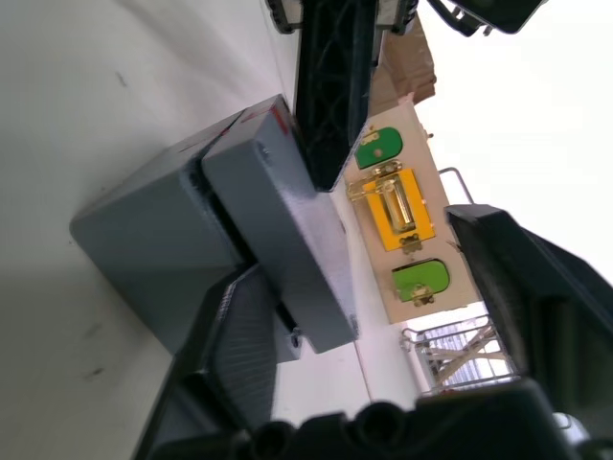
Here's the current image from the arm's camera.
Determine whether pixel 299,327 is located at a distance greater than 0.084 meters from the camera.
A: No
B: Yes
B
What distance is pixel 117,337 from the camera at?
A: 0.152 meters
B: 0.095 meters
B
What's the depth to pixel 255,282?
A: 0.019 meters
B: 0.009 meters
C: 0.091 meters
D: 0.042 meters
C
